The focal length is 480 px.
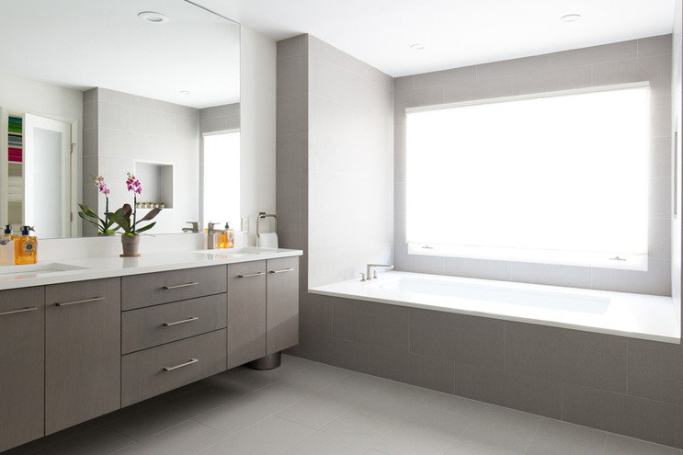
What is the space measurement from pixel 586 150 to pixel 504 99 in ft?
2.50

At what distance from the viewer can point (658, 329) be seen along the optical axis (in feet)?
7.83

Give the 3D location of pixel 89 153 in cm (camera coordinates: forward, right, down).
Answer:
(246, -130, -38)

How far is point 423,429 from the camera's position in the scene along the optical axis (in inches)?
95.1

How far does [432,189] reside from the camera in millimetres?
4349

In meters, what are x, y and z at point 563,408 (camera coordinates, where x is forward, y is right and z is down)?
(2.51, 1.16, 0.95)

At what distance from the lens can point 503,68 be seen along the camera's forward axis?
3.97 m

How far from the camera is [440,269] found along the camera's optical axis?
170 inches

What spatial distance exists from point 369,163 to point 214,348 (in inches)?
86.4

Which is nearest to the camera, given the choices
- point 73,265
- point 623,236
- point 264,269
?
point 73,265

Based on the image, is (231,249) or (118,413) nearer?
(118,413)

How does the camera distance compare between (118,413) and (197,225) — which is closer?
(118,413)

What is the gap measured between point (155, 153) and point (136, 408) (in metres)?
1.44

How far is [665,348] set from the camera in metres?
2.26

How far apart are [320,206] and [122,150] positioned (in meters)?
1.42

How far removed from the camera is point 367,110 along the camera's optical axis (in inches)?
162

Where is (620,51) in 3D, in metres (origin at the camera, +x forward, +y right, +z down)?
(3.50, 2.03, -1.28)

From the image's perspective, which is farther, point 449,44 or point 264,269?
point 449,44

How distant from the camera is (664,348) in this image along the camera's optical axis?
7.42ft

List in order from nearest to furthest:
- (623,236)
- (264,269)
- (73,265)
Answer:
1. (73,265)
2. (264,269)
3. (623,236)

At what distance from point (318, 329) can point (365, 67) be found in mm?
2210

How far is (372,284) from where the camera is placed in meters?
3.79

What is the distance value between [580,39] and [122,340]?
138 inches
